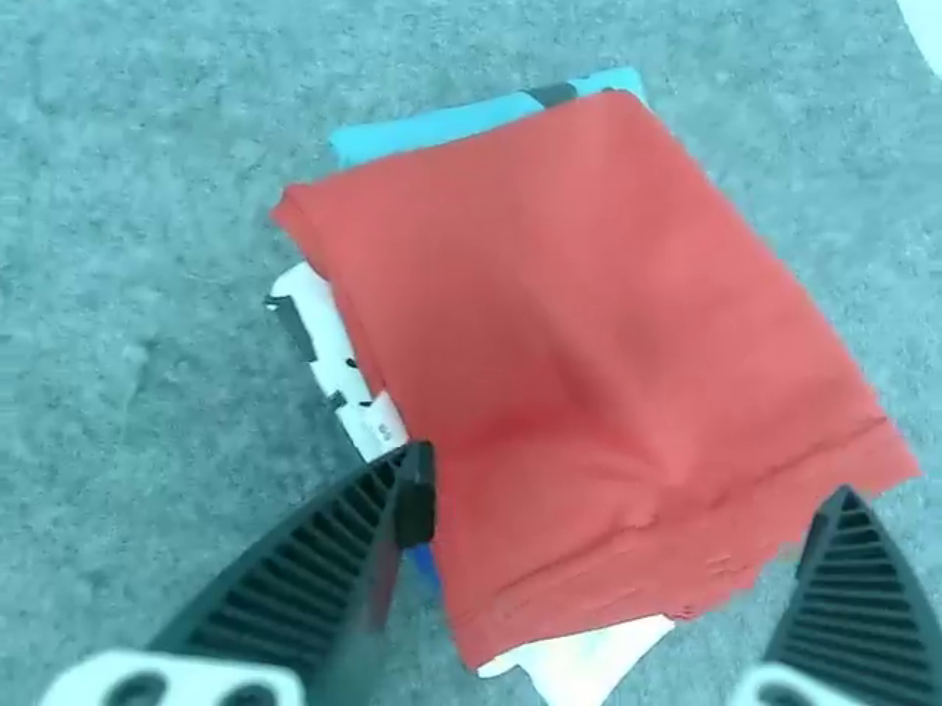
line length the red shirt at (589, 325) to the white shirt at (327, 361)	8.4 centimeters.
